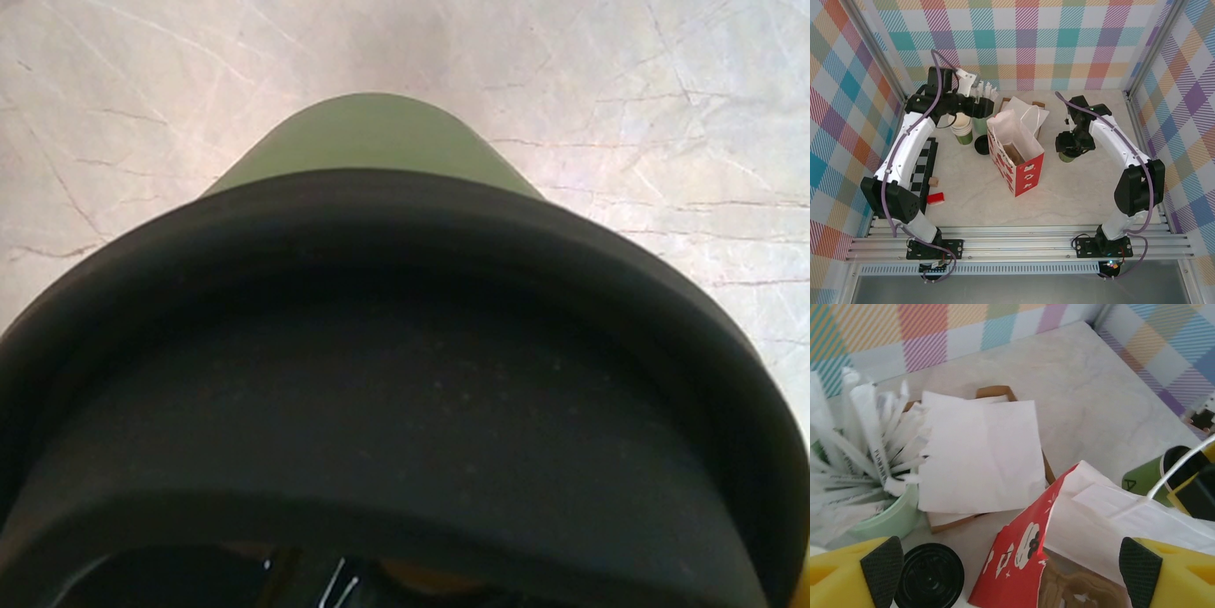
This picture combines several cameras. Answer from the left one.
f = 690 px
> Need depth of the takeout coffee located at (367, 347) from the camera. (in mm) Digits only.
55
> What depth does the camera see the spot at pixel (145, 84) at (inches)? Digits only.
8.1
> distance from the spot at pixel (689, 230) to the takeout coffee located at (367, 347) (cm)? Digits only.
19.5
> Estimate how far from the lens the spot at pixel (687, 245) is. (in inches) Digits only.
8.9
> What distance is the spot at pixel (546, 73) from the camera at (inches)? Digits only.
8.2
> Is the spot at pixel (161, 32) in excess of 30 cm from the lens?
No.
